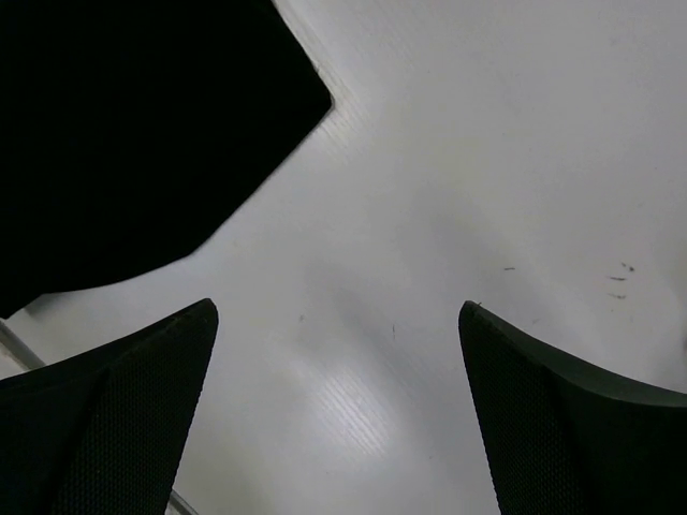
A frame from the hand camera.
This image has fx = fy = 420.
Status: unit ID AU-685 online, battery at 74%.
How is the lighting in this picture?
Rather dim, with soft glare
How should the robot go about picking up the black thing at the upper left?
Pinch it gently by an edge
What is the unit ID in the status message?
The unit ID is AU-685.
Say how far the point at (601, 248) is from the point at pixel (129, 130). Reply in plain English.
Somewhere around 13.8 inches.
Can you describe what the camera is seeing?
Two dark gripper fingers are over a pale, scuffed surface, with a plain black shape at the upper left and a thin grey strip at the lower left.
